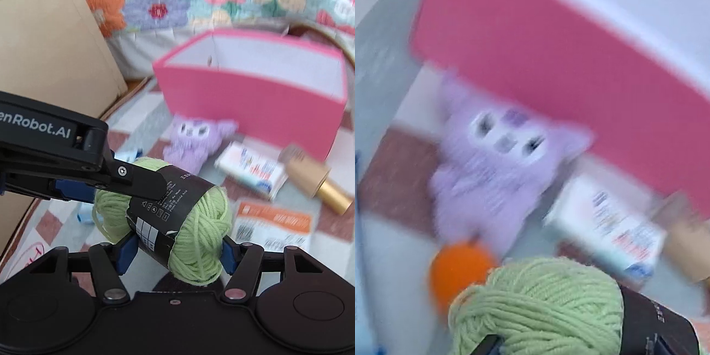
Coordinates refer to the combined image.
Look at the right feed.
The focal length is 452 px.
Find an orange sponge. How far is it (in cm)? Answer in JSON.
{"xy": [456, 275], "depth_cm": 22.7}
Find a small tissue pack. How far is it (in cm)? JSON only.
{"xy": [609, 233], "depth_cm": 30.1}
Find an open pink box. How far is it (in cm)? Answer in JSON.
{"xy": [615, 77], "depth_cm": 27.0}
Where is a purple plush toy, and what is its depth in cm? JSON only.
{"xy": [495, 167], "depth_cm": 25.9}
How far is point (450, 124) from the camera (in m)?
0.264
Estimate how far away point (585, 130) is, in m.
0.297
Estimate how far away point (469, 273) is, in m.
0.229
